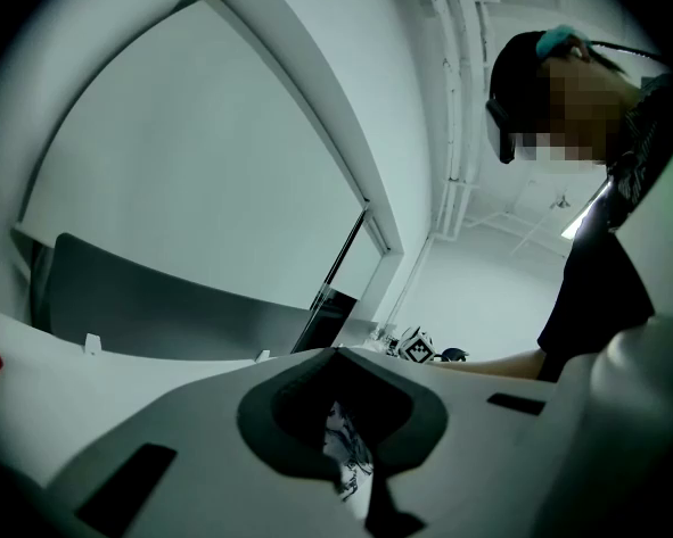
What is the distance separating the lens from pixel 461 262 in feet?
8.502

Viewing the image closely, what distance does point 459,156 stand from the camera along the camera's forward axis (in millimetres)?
1273

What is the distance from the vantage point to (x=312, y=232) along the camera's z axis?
32.04 inches

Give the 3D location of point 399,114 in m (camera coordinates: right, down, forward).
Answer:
(0.362, -0.884, 0.749)

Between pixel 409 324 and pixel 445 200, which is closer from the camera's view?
pixel 445 200

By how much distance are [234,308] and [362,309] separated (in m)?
1.471

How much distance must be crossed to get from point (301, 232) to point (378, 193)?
0.557 metres

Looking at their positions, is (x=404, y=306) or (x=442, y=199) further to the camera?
(x=404, y=306)

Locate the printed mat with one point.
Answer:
(342, 448)

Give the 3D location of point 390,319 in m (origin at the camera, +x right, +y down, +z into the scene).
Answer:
(0.866, 0.814, 2.670)

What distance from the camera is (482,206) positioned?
2.442 meters

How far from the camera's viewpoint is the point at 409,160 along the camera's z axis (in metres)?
1.060

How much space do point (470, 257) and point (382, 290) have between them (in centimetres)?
206.2

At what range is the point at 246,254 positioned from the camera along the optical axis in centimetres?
58.6

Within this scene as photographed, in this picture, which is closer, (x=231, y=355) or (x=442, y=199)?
(x=231, y=355)

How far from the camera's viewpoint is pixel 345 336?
43.52 inches

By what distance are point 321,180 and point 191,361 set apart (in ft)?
2.750

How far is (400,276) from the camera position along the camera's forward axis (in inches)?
79.19
